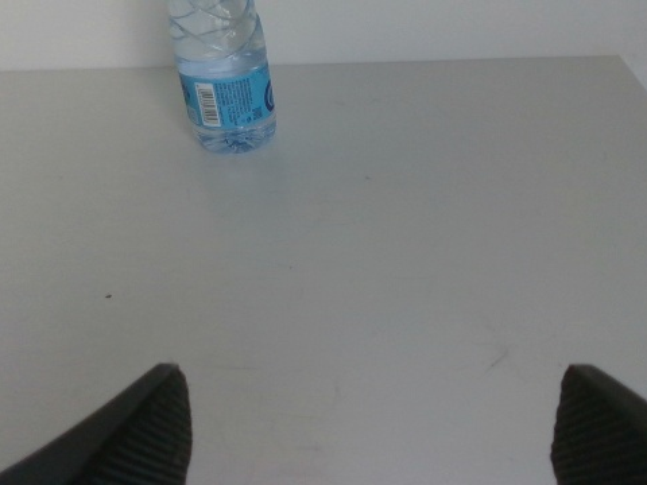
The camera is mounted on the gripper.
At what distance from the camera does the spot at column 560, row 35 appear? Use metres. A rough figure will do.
In this image, the depth of the spot at column 560, row 35 is roughly 0.56 metres.
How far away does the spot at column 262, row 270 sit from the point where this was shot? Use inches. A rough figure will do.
Relative to the camera, the spot at column 262, row 270 sits at a depth of 14 inches.
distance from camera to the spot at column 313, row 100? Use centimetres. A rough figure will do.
The distance from the camera to the spot at column 313, row 100 is 54 centimetres.
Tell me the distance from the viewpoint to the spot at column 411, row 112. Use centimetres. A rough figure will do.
Seen from the camera, the spot at column 411, row 112 lies at a depth of 51 centimetres.
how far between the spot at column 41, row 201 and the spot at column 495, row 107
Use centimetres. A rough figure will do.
The direct distance between the spot at column 41, row 201 and the spot at column 495, row 107 works out to 36 centimetres.
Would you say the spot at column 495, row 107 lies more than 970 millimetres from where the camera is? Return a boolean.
False
